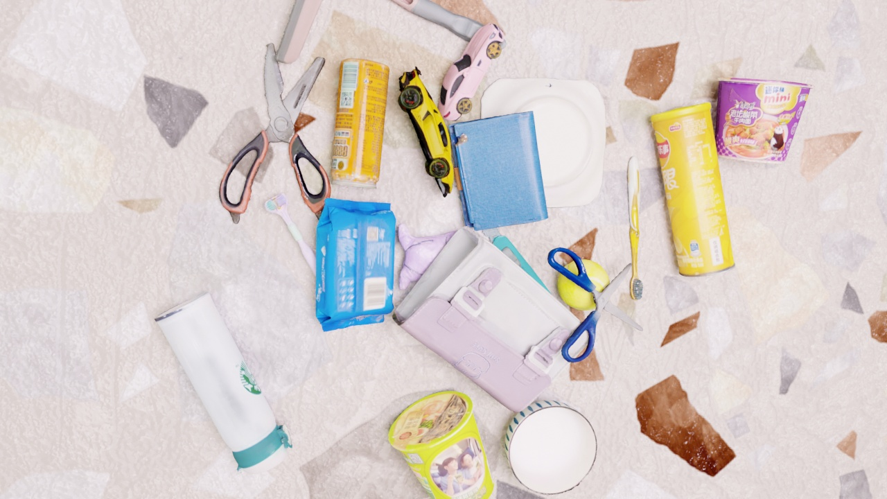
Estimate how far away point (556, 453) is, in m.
0.793
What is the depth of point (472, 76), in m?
0.733
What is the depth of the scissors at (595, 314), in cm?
76.0
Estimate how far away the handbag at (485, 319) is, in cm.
75.9
